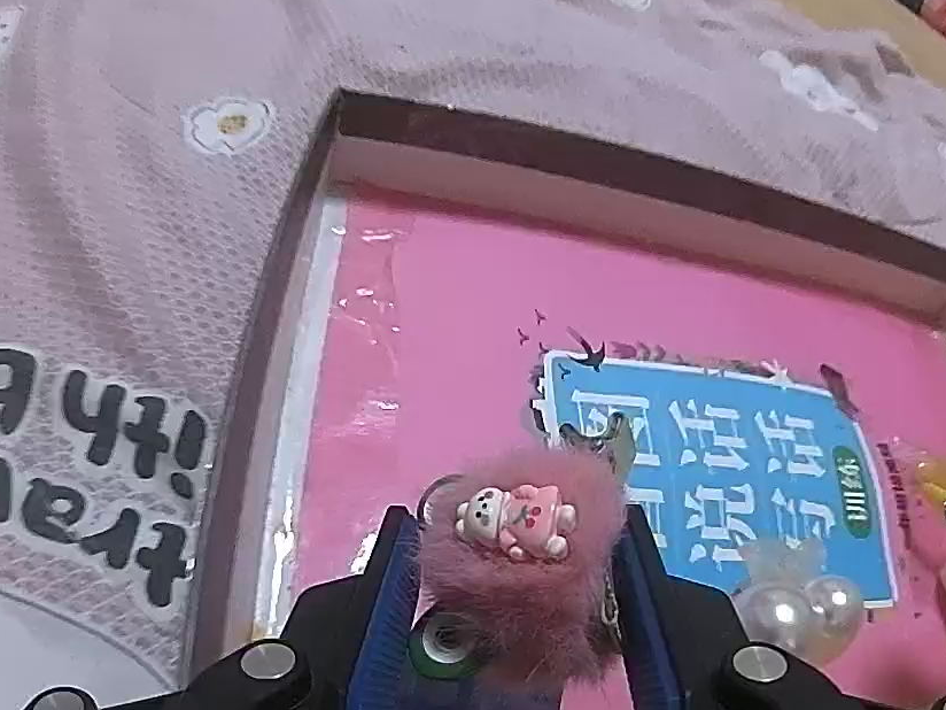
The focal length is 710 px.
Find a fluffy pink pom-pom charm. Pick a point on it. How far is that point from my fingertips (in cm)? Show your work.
Where the fingertips would meet: pixel (509, 544), depth ≈ 13.1 cm
Fluffy pink pom-pom charm: pixel (520, 532), depth ≈ 9.9 cm
Ahead = object depth − fingertip depth = 9.9 − 13.1 = -3.2 cm
Right of the fingertips ≈ 0.2 cm
Down from the fingertips ≈ -1.0 cm
Total distance = √(ahead² + right² + down²) = √((-3.2)² + 0.2² + (-1.0)²) = 3.4 cm
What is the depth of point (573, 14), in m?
0.366
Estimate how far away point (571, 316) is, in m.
0.234
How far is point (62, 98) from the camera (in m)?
0.217
